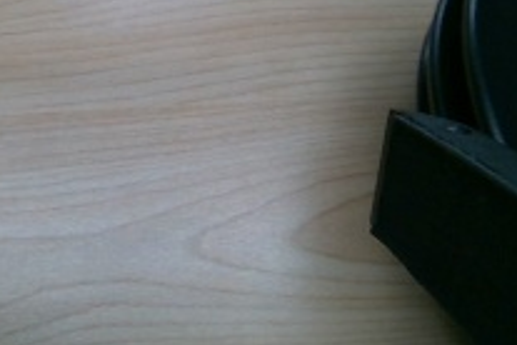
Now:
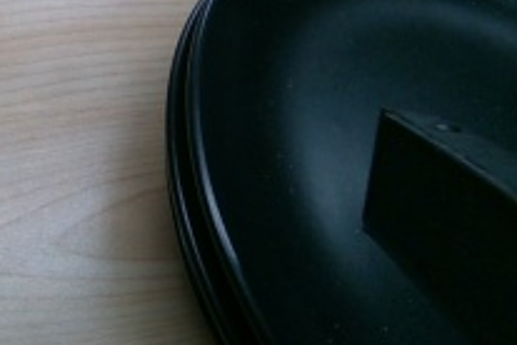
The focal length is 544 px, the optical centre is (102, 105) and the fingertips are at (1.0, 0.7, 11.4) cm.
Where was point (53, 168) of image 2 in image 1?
[278, 161]
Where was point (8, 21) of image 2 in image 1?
[213, 11]
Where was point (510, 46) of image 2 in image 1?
out of view
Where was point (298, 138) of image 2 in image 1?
out of view
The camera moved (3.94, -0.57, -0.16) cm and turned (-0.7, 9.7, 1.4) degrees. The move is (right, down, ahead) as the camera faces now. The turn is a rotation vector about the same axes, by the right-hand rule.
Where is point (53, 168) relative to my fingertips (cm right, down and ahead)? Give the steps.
Match in image 1: (278, 161)
Lens distortion: small
With the camera's turn undone = (278, 161) rotated by (0.7, -9.7, -1.4) degrees = (182, 149)
Disparity in x = 182 - 53 = 129 px
Pixels from centre = 182 - 102 = 80 px
Depth = (focal length * move right - pixels from centre * move ahead) / disparity = (544 * 3.94 - 80 * (-0.16)) / 129 = (2143.36 - (-12.8)) / 129 = 2156.16 / 129 = 16.7 cm
Right of the camera = (x - centre x) * depth / focal length = (53 - 102) * 16.7 / 544 = -1.5 cm
Down from the camera = (y - centre y) * depth / focal length = (168 - 105) * 16.7 / 544 = 1.9 cm
From the fingertips = (right, down, depth) - fingertips = (-1.5, 1.9, 16.7) - (1.0, 0.7, 11.4) = (-2.5, 1.2, 5.3) cm
Is that point where the fingertips would close? no
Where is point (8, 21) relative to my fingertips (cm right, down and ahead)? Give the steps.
Match in image 1: (213, 11)
Lens distortion: small
With the camera's turn undone = (213, 11) rotated by (0.7, -9.7, -1.4) degrees = (117, 4)
Disparity in x = 117 - 8 = 109 px
Pixels from centre = 117 - 102 = 15 px
Depth = (focal length * move right - pixels from centre * move ahead) / disparity = (544 * 3.94 - 15 * (-0.16)) / 109 = (2143.36 - (-2.4)) / 109 = 2145.76 / 109 = 19.7 cm
Right of the camera = (x - centre x) * depth / focal length = (8 - 102) * 19.7 / 544 = -3.4 cm
Down from the camera = (y - centre y) * depth / focal length = (21 - 105) * 19.7 / 544 = -3.0 cm
From the fingertips = (right, down, depth) - fingertips = (-3.4, -3.0, 19.7) - (1.0, 0.7, 11.4) = (-4.4, -3.7, 8.3) cm
Is that point where the fingertips would close? no
